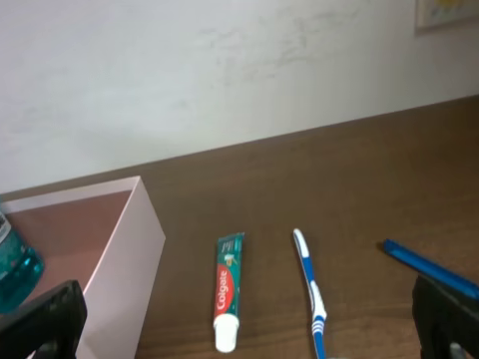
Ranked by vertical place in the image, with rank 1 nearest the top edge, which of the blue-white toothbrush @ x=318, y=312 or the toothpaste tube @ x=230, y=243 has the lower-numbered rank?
The toothpaste tube

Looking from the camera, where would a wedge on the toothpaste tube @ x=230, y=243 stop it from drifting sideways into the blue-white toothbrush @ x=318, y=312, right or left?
Right

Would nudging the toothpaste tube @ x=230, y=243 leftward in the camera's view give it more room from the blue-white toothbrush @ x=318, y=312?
Yes

